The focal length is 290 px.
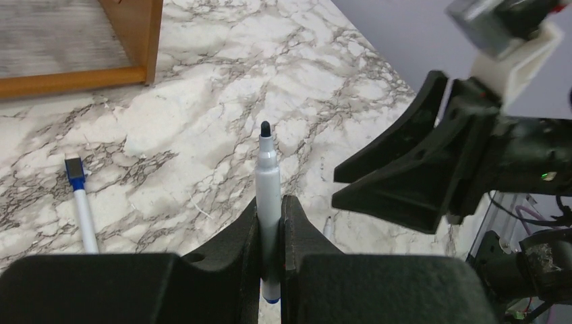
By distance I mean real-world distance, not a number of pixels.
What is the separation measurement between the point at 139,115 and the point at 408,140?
0.975 ft

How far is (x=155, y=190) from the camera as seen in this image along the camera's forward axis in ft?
1.020

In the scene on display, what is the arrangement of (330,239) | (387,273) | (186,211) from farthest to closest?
(330,239) > (186,211) > (387,273)

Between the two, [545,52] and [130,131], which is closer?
[545,52]

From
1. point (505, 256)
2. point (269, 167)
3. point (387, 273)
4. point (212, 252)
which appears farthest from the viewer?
point (505, 256)

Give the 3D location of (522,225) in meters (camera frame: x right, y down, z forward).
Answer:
(0.477, 0.123, 0.590)

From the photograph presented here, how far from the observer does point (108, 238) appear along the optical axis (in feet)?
0.891

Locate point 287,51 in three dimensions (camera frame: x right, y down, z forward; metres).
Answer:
(-0.003, -0.208, 0.533)

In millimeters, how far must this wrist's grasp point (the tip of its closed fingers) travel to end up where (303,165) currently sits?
272

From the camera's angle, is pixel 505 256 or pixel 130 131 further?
pixel 505 256

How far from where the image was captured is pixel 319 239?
0.291ft

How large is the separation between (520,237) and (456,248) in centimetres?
19.6

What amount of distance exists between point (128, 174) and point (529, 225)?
741 mm

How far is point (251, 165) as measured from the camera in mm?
380

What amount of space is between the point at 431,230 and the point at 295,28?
0.497 meters

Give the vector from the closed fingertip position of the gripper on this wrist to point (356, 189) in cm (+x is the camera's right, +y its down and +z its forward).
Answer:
(6.0, 0.0, 7.8)

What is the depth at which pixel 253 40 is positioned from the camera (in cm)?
50.5

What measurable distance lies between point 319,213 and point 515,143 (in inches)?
9.47

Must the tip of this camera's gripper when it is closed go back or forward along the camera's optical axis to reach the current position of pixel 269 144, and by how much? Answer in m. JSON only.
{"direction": "back", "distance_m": 0.051}

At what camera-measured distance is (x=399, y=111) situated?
1.980 feet

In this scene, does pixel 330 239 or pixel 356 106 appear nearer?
pixel 330 239

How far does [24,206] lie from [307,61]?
0.458 metres

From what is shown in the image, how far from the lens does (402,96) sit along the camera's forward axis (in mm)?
640

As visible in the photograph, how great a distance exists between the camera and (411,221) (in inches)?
8.91

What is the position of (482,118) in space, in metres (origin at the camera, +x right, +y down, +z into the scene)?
(0.113, -0.027, 0.169)

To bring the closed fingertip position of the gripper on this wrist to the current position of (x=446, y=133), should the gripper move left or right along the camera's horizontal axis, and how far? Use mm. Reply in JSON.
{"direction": "right", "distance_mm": 106}

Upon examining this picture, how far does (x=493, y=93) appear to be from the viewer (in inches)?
7.33
